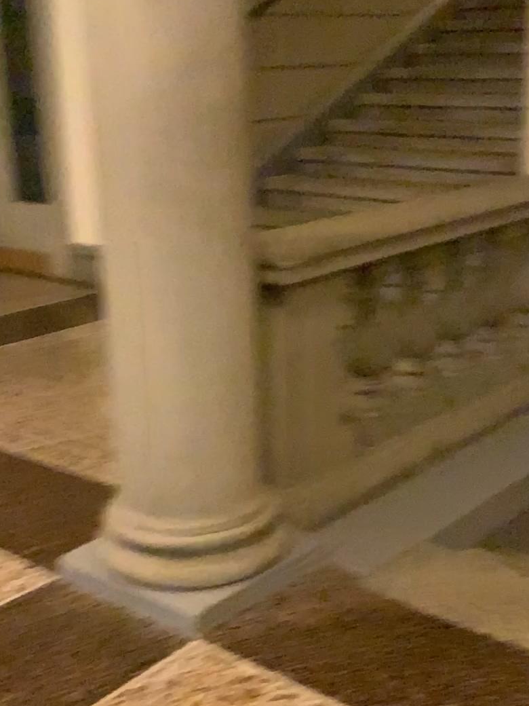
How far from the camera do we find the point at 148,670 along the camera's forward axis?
8.49 ft

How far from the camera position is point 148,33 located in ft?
8.32

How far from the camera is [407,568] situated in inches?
119

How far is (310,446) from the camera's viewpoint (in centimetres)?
323

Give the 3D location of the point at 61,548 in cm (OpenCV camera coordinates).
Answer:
(-60, 58, 325)

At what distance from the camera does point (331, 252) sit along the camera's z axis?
313cm

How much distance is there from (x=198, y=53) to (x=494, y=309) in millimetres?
1829

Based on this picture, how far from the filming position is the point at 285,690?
250cm

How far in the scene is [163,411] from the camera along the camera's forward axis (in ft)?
9.16

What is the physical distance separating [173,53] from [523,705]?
1.69 metres

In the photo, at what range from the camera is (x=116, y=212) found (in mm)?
2692

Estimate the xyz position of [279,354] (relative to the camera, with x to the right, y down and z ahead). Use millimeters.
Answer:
(45, 5, 3065)

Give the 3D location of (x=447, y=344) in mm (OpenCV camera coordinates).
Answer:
(654, -30, 3825)

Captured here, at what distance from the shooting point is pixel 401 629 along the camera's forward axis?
273 cm
